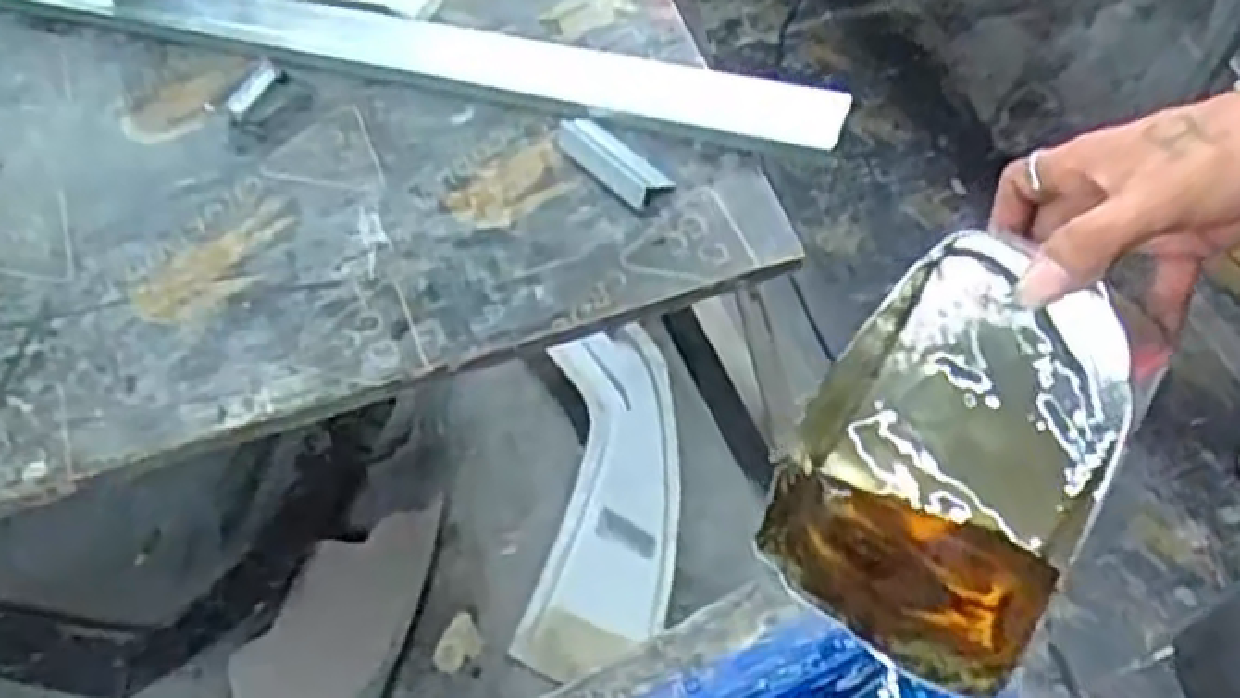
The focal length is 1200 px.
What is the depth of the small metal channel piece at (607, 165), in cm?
76.1
